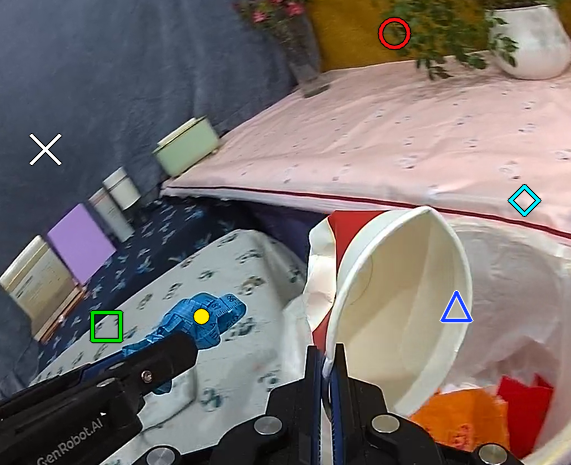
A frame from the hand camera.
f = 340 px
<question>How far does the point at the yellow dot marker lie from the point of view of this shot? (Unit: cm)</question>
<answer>16.4cm</answer>
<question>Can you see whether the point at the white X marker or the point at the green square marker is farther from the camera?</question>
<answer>The point at the white X marker</answer>
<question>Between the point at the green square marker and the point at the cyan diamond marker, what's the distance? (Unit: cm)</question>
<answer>62.7cm</answer>
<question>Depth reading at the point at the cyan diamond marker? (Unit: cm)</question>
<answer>23.3cm</answer>
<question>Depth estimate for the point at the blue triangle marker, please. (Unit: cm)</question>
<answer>13.0cm</answer>
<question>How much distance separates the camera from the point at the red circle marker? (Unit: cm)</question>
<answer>55.9cm</answer>
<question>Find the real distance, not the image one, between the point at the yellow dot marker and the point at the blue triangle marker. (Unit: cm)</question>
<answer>11.9cm</answer>
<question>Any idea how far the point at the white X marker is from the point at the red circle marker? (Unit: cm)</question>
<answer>101.2cm</answer>
